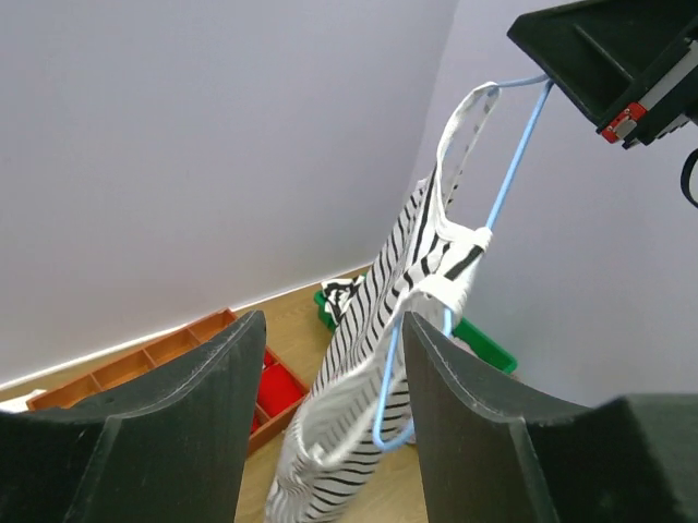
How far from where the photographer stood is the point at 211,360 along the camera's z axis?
9.8cm

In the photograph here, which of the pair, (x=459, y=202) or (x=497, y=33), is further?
(x=459, y=202)

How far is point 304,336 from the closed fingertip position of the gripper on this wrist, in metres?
0.759

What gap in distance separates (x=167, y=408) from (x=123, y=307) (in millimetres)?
785

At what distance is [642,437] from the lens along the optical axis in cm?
3.3

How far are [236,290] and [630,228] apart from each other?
74.6 centimetres

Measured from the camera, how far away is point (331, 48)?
721 millimetres

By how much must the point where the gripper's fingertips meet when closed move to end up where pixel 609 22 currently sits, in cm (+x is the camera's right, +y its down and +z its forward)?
(13.5, -14.1, 6.1)

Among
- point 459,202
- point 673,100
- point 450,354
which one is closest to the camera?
point 450,354

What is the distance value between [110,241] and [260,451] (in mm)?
410

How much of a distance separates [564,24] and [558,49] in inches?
0.47

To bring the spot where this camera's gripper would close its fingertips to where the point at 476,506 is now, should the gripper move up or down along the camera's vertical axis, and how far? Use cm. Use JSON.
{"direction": "down", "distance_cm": 2.0}

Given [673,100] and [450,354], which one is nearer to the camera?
[450,354]

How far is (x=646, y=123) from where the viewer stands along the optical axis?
0.195 metres

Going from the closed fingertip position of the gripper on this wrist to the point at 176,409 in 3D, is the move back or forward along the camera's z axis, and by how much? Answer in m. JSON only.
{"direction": "back", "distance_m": 0.076}

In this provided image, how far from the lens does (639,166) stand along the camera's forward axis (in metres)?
0.673

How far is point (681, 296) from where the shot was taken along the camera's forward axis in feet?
2.221

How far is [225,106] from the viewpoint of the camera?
26.18 inches

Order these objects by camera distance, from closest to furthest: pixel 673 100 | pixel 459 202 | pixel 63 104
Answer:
1. pixel 673 100
2. pixel 63 104
3. pixel 459 202

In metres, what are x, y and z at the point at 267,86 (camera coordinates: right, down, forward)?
(-0.137, -0.293, 0.691)

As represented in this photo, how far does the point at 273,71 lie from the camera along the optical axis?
0.682 metres

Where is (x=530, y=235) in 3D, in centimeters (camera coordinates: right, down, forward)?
(35.8, -6.2, 85.2)

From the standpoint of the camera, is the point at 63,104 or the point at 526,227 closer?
the point at 63,104

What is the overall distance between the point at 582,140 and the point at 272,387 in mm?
680

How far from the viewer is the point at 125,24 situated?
526mm

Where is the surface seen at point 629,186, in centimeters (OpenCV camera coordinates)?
(45.5, -13.1, 69.2)

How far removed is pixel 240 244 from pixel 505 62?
2.012ft
